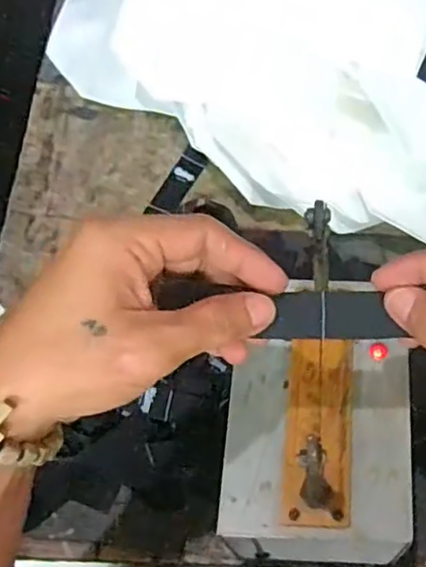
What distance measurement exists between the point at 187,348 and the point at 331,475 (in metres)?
0.137

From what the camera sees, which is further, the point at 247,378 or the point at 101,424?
the point at 101,424

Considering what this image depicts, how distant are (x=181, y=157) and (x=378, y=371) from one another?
0.342 m

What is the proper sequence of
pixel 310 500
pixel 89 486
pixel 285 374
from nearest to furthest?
pixel 310 500
pixel 285 374
pixel 89 486

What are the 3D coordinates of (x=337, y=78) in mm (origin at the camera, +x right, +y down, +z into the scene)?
(113, -178, 566)

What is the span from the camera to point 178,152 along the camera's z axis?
648 mm

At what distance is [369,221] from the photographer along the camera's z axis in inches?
21.95

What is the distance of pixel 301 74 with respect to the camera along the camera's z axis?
1.877 feet

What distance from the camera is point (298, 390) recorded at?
1.253ft

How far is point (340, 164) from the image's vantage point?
0.567 m

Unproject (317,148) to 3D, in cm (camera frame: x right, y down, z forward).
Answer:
(9.7, -12.0, 57.2)

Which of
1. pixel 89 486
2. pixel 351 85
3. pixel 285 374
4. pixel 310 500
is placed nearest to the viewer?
pixel 310 500

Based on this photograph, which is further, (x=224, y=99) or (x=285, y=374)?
(x=224, y=99)

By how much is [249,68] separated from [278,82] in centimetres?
2.8

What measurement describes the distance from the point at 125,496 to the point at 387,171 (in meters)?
0.358

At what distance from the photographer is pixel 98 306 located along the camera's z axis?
26.6 centimetres

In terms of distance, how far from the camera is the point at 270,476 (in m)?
0.360

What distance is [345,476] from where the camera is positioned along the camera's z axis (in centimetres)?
34.8

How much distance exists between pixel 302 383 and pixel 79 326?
168 millimetres

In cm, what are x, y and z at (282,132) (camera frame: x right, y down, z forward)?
(6.5, -13.2, 57.5)

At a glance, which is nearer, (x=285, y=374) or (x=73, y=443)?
(x=285, y=374)

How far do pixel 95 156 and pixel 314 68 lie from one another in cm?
22.9

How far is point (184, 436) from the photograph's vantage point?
49.3cm
